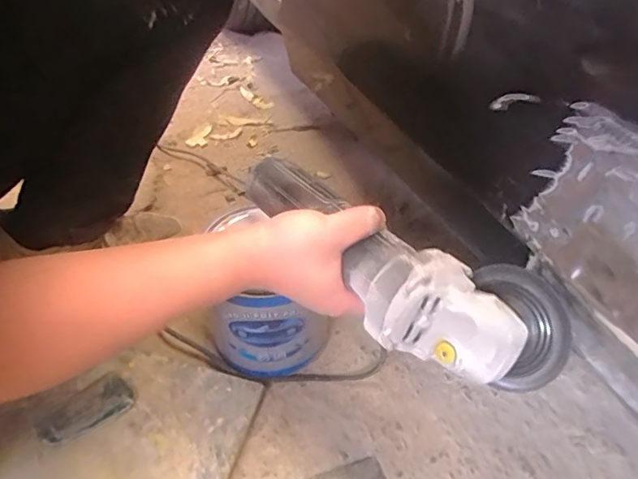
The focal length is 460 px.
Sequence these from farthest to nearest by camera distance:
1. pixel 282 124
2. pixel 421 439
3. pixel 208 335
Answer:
pixel 282 124 → pixel 208 335 → pixel 421 439

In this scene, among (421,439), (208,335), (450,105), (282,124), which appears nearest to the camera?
(450,105)

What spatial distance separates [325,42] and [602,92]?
364 mm

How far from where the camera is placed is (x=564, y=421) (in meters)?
0.581

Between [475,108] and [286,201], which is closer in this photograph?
[475,108]

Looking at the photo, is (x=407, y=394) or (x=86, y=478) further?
(x=407, y=394)

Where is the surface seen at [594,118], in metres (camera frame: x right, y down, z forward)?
(0.159, -0.070, 0.268)

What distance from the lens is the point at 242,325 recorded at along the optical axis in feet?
1.721

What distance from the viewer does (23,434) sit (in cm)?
50.6

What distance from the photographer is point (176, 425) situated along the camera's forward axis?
52.4 centimetres

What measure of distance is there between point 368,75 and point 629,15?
268 millimetres

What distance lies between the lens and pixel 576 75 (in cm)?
26.9

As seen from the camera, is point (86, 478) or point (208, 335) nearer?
point (86, 478)

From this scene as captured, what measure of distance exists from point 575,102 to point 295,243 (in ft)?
0.664

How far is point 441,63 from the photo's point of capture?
374mm

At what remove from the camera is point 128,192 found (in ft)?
2.001

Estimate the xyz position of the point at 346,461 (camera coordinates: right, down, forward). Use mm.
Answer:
(31, 251, 525)

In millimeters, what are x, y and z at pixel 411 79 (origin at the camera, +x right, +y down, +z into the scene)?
(82, -142, 413)

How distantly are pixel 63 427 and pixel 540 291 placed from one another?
503 mm

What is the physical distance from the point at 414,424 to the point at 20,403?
0.456 m

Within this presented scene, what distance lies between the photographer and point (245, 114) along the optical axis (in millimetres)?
1138

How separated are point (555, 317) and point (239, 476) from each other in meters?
0.369

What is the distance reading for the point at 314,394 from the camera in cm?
58.1
